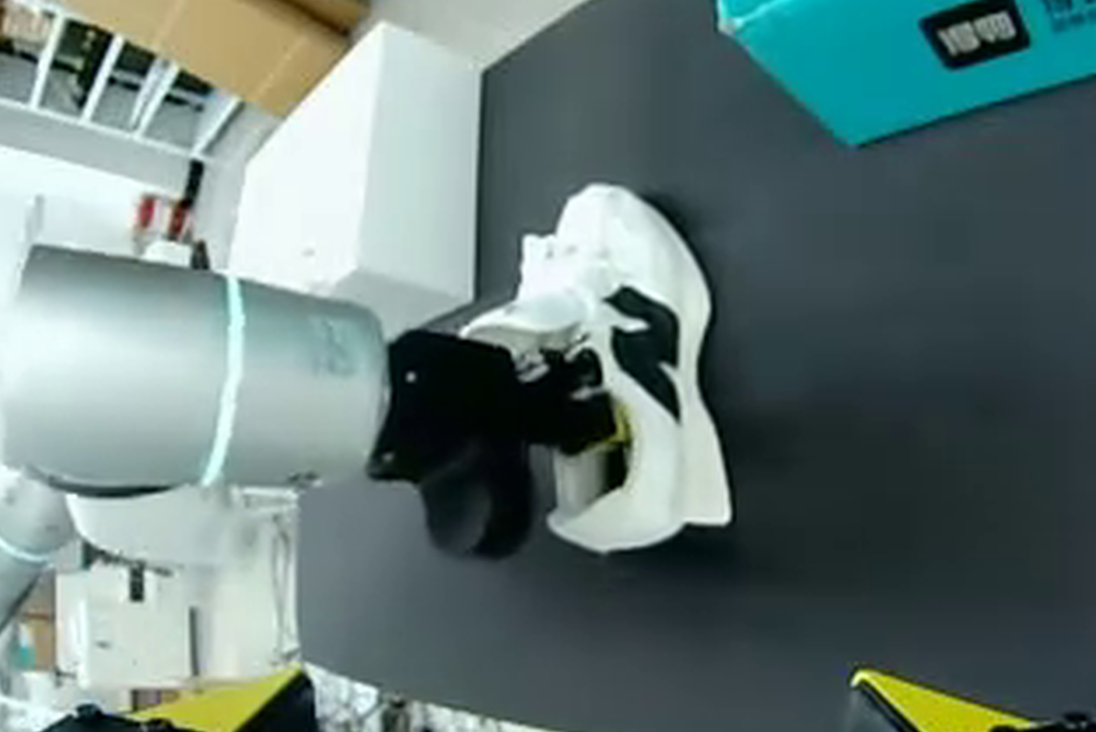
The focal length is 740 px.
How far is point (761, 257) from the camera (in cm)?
51.0
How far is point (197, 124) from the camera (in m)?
4.86
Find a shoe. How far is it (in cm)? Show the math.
Position in the image: (618, 295)
Edges: (554, 237), (684, 528)
Size in the image = sqrt((684 - 554)**2 + (528 - 237)**2) = 319 px
Actual size ~ 22.5 cm
Distance = focal length * actual size / size in the image = 740 * 22.5 / 319 = 52.2 cm
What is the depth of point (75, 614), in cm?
325.9
